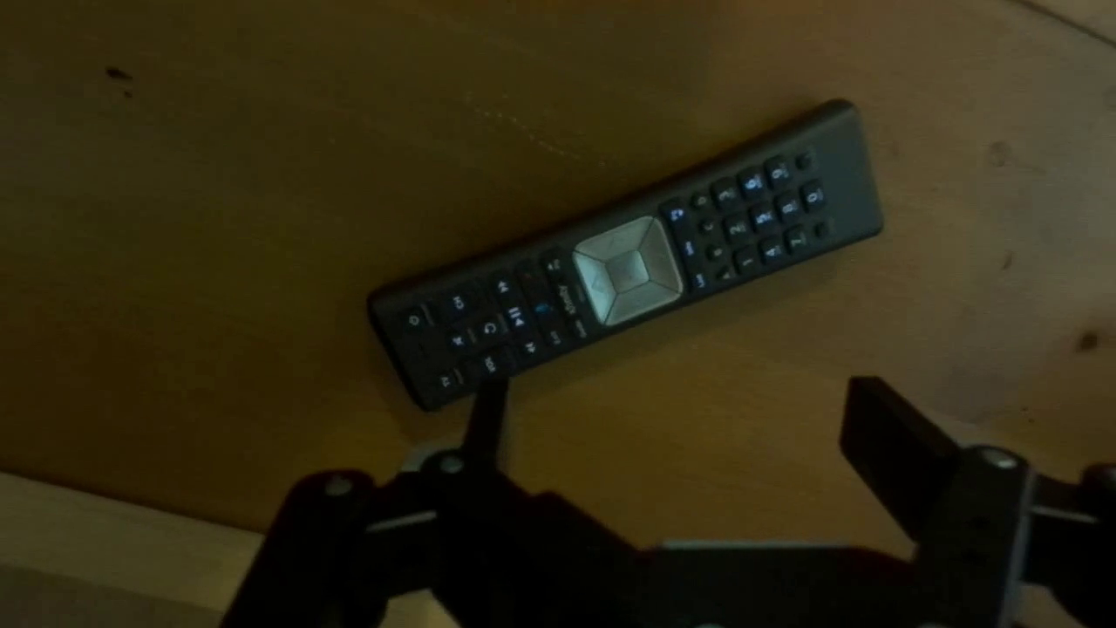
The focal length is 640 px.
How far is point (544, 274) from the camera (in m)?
0.231
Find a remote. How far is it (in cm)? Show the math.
Pixel: (777, 201)
Opposite edges: (391, 360), (868, 161)
Size in the image = sqrt((868 - 391)^2 + (360 - 161)^2) = 517 px
Physical size ≈ 18.7 cm
Distance from the camera = focal length * physical size / size in the image = 640 * 18.7 / 517 = 23.1 cm
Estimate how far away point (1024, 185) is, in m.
0.257
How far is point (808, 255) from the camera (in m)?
0.235
